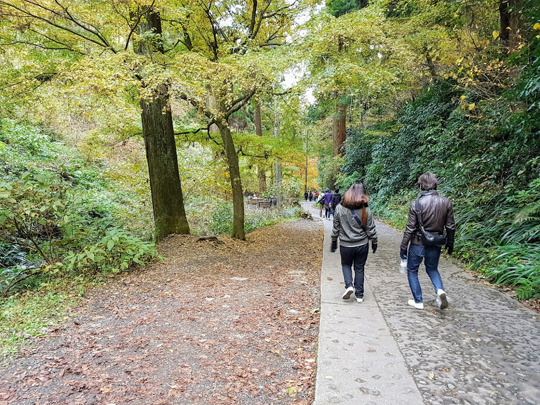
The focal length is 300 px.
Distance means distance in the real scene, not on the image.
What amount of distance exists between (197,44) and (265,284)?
26.3ft

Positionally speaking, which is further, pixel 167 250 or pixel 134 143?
pixel 134 143

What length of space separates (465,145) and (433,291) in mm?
6465

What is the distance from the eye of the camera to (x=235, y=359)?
295 centimetres

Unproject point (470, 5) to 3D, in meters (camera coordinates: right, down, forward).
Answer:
(6.29, -6.17, 9.51)

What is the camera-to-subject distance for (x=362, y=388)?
2.41 metres

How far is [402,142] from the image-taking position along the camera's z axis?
1502cm

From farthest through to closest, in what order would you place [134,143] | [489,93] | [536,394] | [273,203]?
[273,203]
[134,143]
[489,93]
[536,394]

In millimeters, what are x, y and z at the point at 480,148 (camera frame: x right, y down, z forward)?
(5799, -1490, 8359)

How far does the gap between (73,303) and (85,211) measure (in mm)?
2080

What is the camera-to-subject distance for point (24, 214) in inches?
191

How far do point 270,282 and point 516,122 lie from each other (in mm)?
5781

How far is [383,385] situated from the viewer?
2.44 metres

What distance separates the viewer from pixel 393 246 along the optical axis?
8.83 metres

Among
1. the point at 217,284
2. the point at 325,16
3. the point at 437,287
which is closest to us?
the point at 437,287

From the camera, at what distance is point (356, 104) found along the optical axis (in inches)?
766

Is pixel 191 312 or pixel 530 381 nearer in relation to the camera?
pixel 530 381

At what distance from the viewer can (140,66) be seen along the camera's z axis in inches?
250

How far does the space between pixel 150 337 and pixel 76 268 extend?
3061mm

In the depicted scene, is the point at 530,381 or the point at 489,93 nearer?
the point at 530,381

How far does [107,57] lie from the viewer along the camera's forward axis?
5945mm

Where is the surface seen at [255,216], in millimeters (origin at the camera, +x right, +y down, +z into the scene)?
(-725, 707, 15469)

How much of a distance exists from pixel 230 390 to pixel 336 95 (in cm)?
1070
